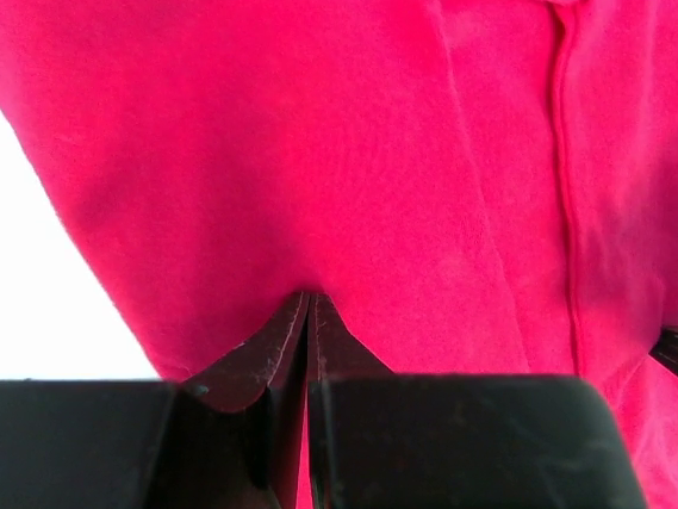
Query: Sideways move to line up with the crimson cloth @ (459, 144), please.
[1] right by 0.047 m [2] left by 0.047 m
Result: 1
Query: In the direction the fingers point, how far is the crimson cloth ahead of the jaws?
[1] 0.021 m [2] 0.036 m
Result: 2
